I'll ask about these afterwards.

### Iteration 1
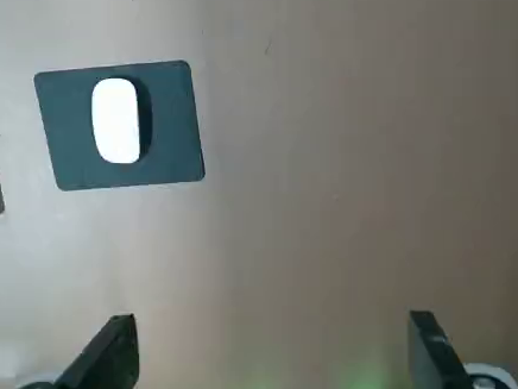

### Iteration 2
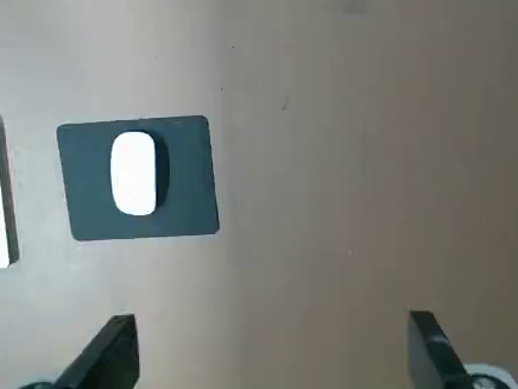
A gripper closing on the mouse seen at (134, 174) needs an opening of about 61 millimetres.
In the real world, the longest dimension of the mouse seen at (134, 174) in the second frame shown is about 110 millimetres.
